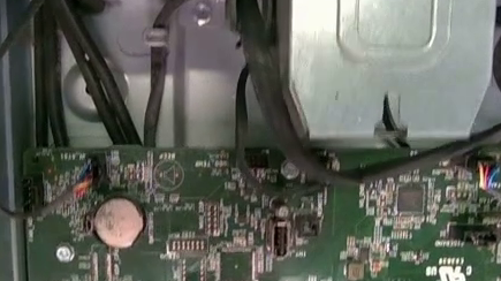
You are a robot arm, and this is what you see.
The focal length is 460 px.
If the gripper fingers can only open to 1 centimetre, is the coin battery too wide to fit between them? Reply YES or NO. YES
Move the coin battery, not the camera: which way, horizontally, gets it centred in the image? right
